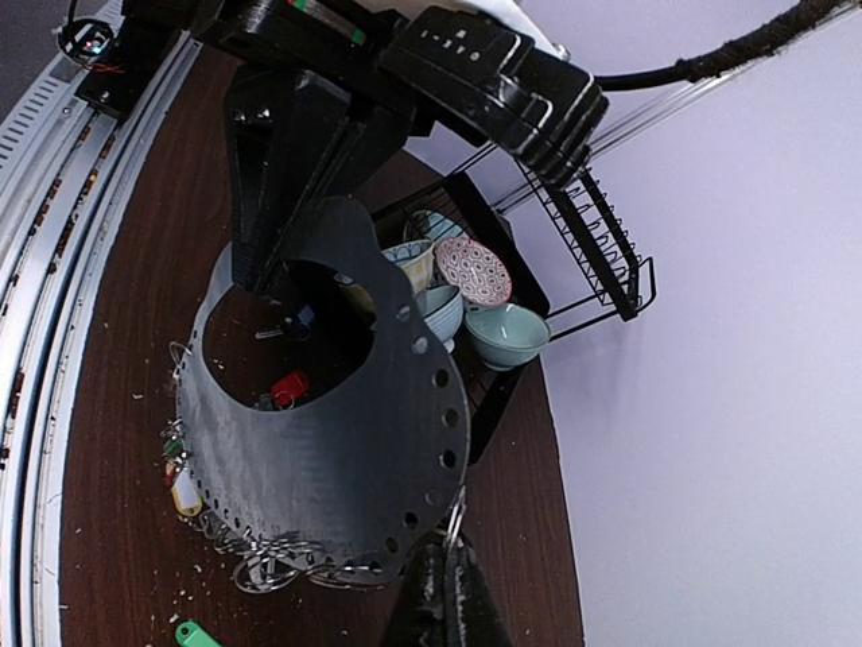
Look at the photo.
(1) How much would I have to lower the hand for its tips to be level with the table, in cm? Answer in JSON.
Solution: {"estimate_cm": 29.9}
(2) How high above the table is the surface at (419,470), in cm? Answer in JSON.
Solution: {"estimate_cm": 29.8}
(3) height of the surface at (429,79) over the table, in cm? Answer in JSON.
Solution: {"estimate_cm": 33.9}
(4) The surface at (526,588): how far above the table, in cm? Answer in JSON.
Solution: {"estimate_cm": 0.0}
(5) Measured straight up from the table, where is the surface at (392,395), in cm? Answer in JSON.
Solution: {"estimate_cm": 29.5}
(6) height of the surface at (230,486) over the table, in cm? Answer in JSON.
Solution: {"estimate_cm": 20.1}
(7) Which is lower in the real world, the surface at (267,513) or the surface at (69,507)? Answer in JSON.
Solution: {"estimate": "surface at (69,507)"}
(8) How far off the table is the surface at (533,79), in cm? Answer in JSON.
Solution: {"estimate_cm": 35.8}
